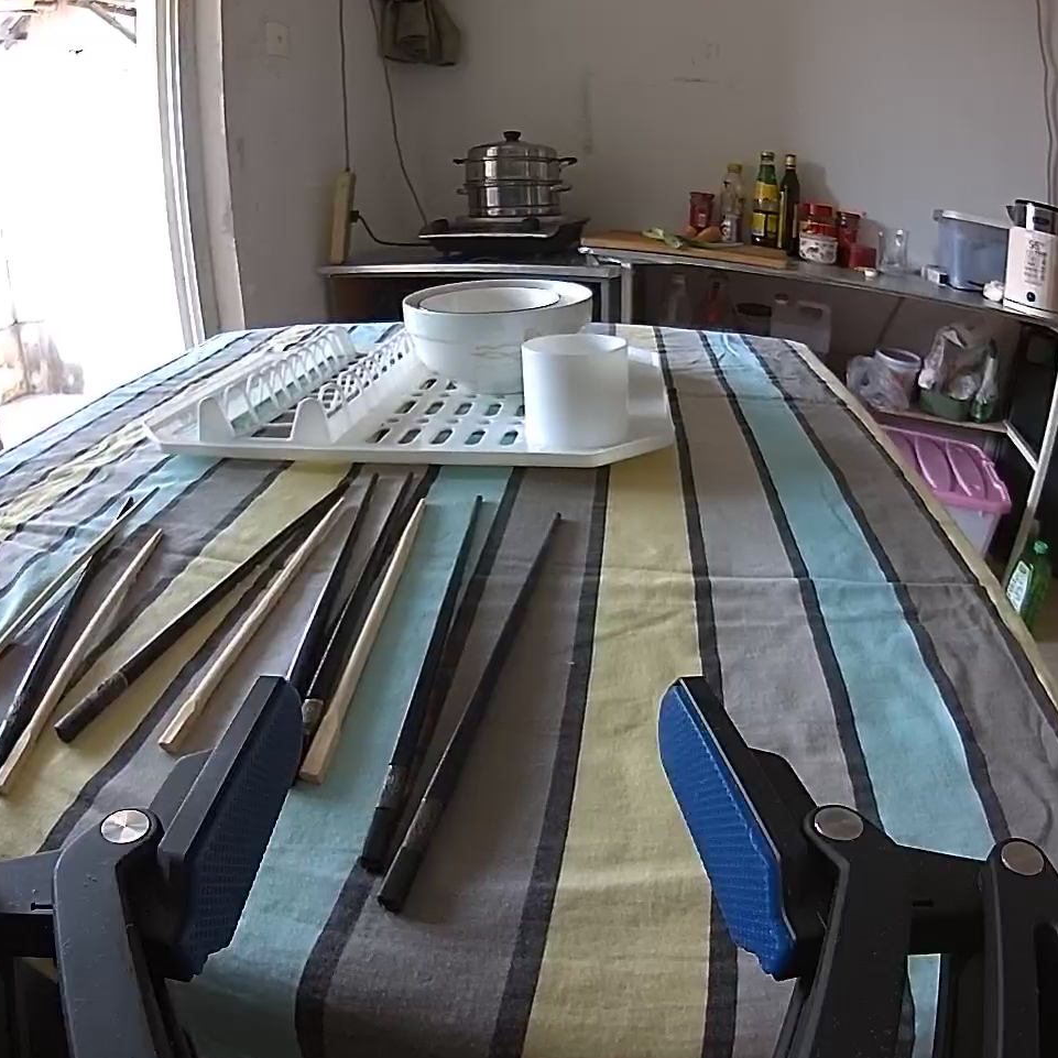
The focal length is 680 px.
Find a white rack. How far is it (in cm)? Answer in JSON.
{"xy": [342, 393], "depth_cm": 48.5}
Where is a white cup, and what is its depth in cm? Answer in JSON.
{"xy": [575, 378], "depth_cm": 39.4}
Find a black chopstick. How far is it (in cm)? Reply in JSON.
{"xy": [453, 761], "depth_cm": 21.3}
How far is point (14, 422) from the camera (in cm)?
286.4
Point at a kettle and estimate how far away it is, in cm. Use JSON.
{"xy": [1027, 279], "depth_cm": 95.6}
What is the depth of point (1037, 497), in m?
1.114
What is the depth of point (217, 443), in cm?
45.2
